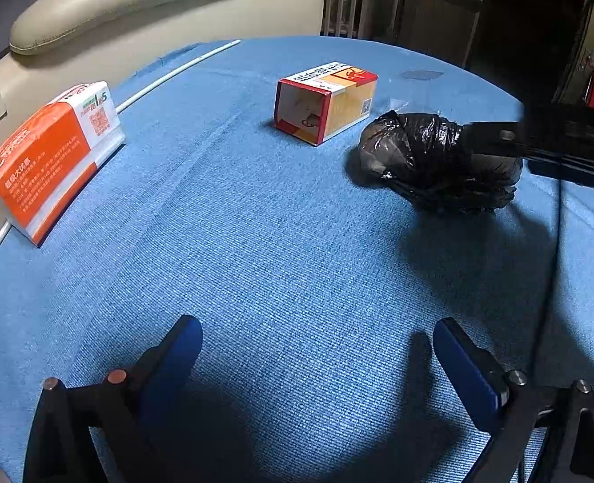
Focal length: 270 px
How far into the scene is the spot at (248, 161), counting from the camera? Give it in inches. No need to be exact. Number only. 7
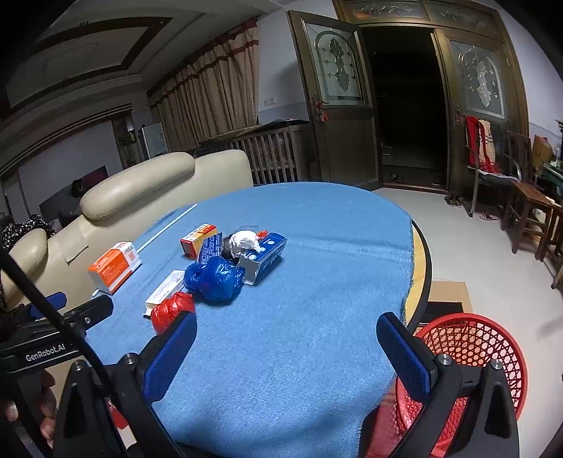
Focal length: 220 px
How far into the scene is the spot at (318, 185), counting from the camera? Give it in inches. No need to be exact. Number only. 30
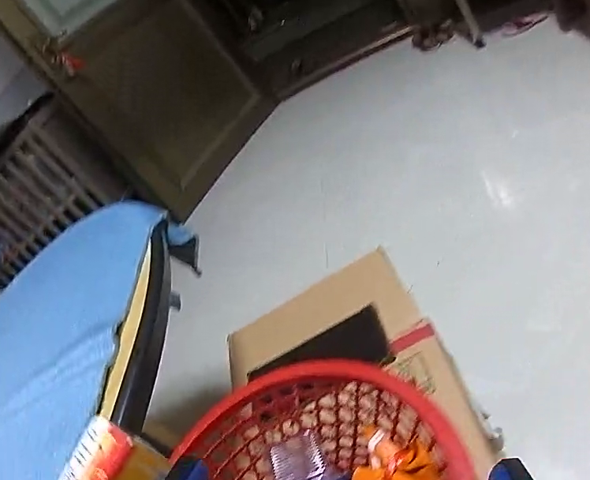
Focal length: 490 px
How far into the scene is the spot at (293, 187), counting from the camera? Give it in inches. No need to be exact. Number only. 72
